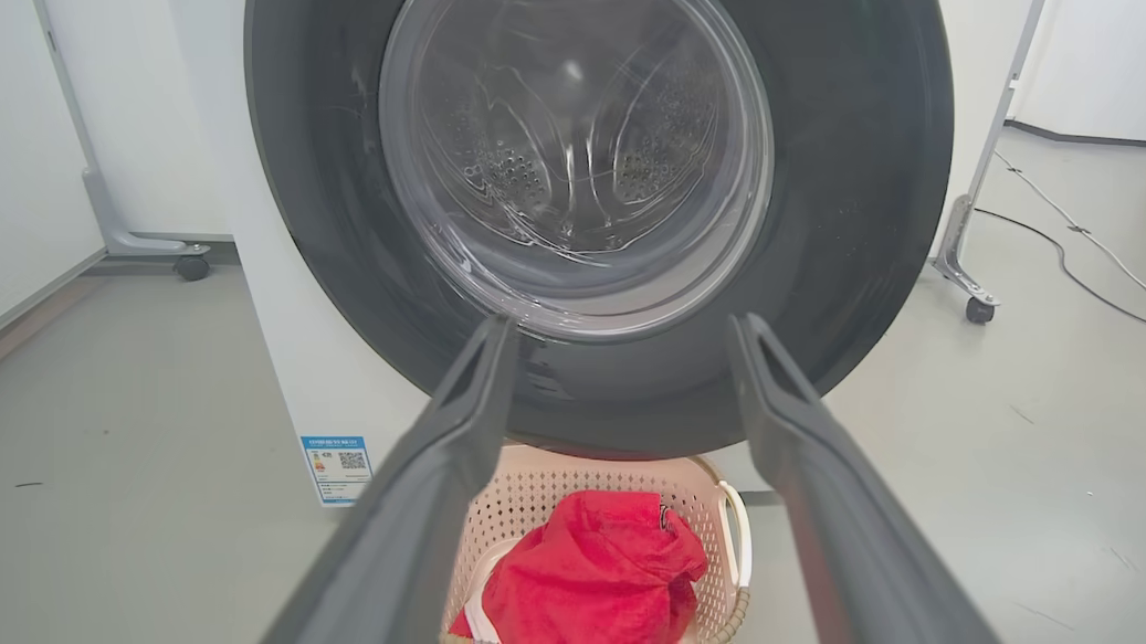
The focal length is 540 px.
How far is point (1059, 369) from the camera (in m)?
0.957
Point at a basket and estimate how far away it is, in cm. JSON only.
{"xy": [540, 476], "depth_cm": 48.1}
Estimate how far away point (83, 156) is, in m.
0.913
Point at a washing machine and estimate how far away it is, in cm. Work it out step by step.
Location: (570, 65)
Endpoints: (224, 177), (946, 177)
Size in the image = 946 - 224 = 722 px
True size ≈ 45.2 cm
Distance = focal length * true size / size in the image = 540 * 45.2 / 722 = 33.8 cm
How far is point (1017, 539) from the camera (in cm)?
65.2
